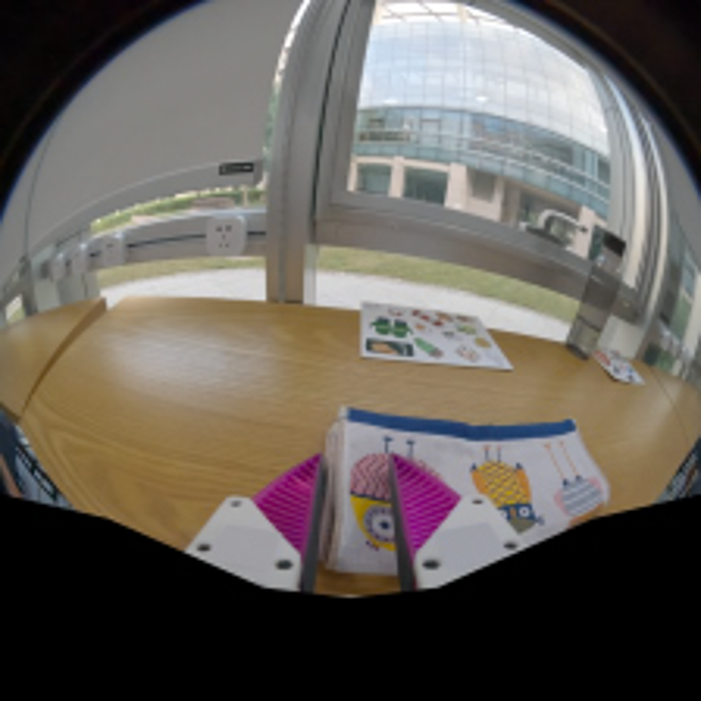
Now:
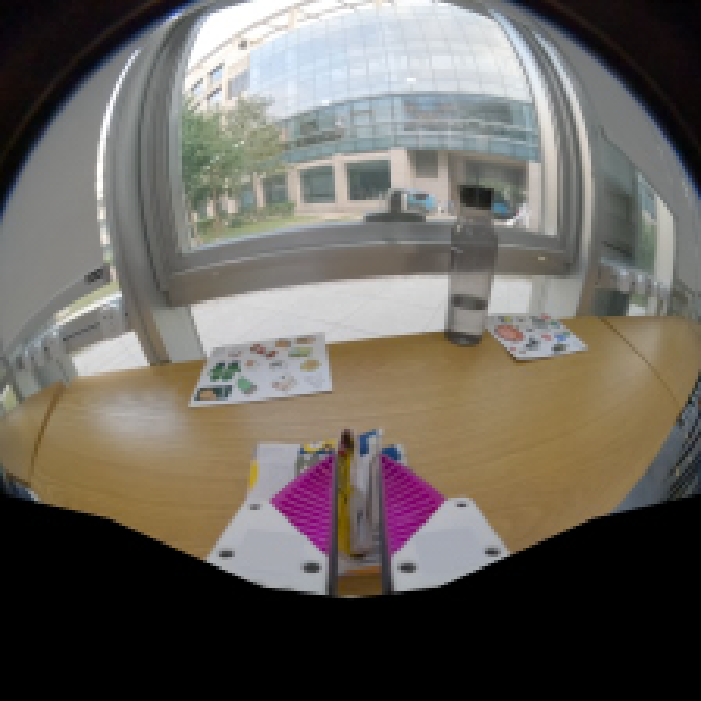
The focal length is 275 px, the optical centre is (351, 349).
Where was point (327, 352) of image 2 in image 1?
[490, 334]
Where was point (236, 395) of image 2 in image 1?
[421, 355]
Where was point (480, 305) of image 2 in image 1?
[599, 327]
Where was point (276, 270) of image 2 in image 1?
[451, 243]
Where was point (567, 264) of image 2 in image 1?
[636, 314]
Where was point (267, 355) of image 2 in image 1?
[434, 323]
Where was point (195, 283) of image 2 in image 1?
[360, 225]
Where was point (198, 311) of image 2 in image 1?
[316, 261]
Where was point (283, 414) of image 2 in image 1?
[481, 383]
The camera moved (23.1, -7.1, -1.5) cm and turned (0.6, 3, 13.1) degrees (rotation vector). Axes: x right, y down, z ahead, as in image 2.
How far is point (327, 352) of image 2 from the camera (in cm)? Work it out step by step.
Match in image 1: (490, 334)
Lens distortion: too large to triangulate
Estimated depth ~ 43.0 cm
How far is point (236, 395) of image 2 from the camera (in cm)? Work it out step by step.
Match in image 1: (421, 355)
Lens distortion: too large to triangulate
Estimated depth ~ 35.6 cm
